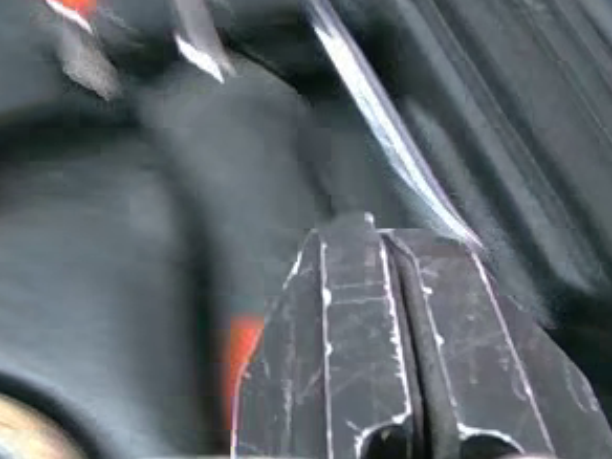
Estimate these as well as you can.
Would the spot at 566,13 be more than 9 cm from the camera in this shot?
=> yep
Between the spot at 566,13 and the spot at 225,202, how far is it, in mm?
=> Roughly 80 mm.
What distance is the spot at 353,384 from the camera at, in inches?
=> Approximately 2.4 in.
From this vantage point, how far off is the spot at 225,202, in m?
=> Somewhere near 0.113 m.
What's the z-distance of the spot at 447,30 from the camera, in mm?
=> The camera is 151 mm from the spot at 447,30.
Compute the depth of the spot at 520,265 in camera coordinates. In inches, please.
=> The spot at 520,265 sits about 5.2 in away.
